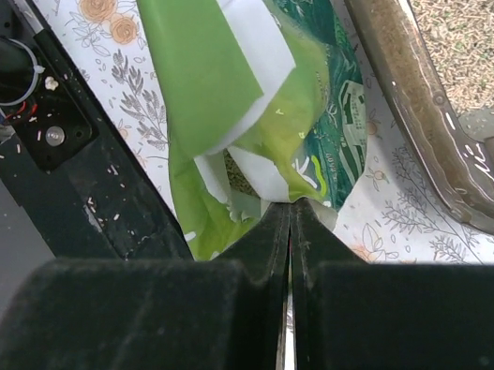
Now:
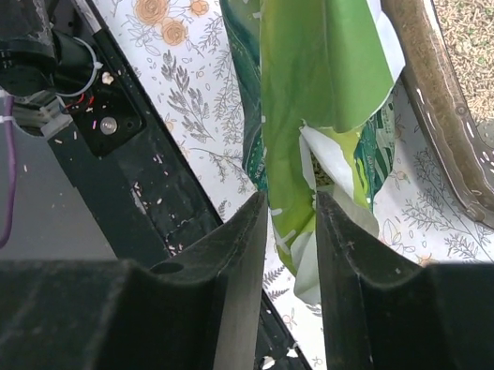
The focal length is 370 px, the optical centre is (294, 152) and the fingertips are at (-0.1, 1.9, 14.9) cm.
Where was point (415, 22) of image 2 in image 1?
[385, 7]
